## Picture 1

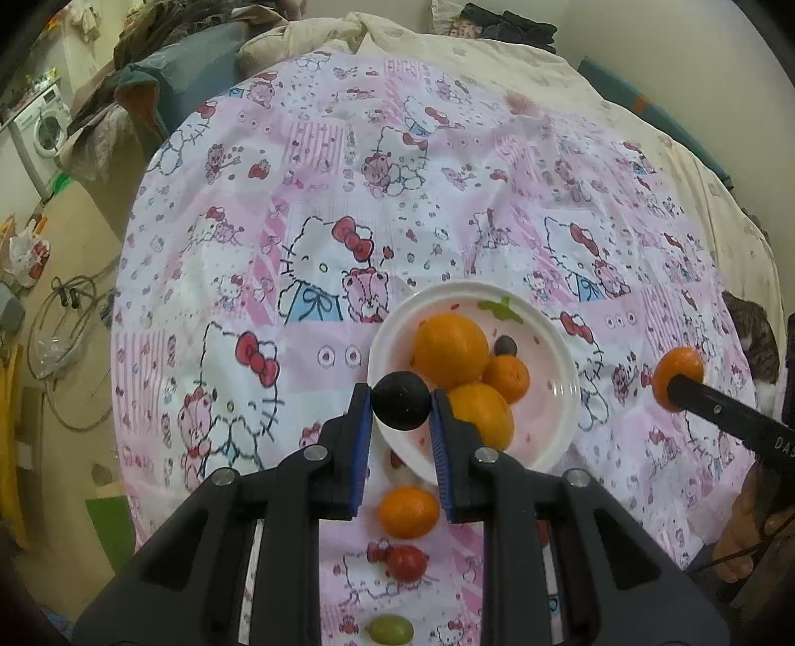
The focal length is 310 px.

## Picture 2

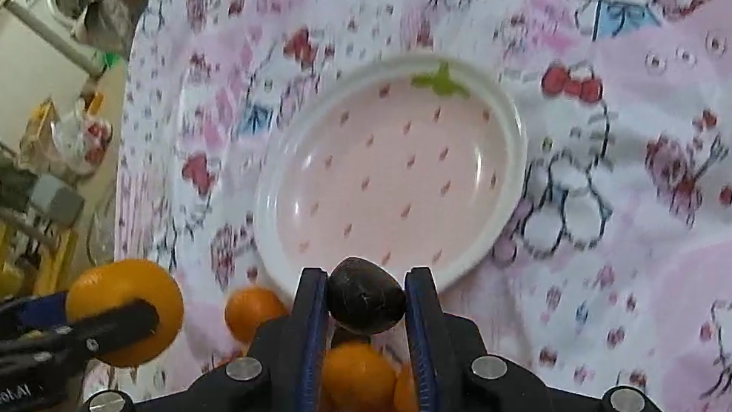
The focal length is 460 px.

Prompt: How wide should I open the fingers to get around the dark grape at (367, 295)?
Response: ~21 millimetres

